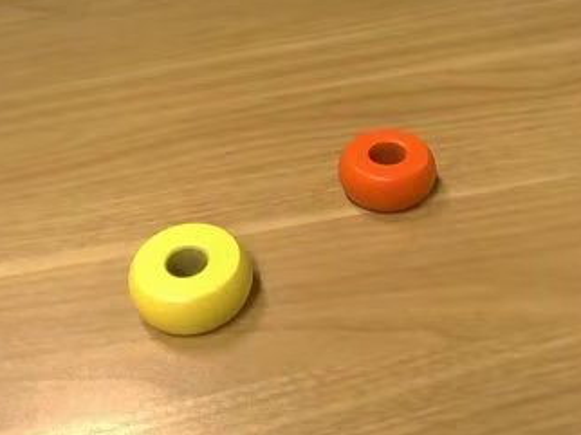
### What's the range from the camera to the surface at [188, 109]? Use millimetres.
392 millimetres

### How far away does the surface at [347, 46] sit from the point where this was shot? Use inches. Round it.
17 inches

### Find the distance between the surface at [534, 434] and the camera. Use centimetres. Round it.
23 centimetres

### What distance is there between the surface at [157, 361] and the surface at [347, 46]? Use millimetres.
245 millimetres

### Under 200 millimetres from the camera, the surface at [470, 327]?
no

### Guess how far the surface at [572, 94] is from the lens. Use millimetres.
374 millimetres

